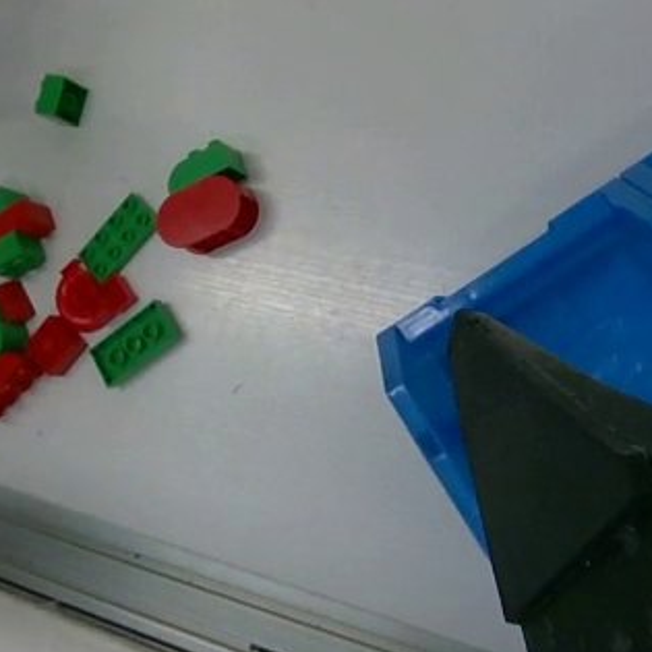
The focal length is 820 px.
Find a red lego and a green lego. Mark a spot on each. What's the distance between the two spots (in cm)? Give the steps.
Red lego: pixel (54, 344), depth ≈ 57.8 cm
Green lego: pixel (129, 228), depth ≈ 58.5 cm
Offset across the image ≈ 9.8 cm
Depth offset = 58.5 - 57.8 = 0.7 cm
Distance = sqrt(offset across the image^2 + depth offset^2) = sqrt(9.8^2 + 0.7^2) = 9.8 cm
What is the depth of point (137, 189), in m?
0.596
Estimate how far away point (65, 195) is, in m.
0.622
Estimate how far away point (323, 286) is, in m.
0.525
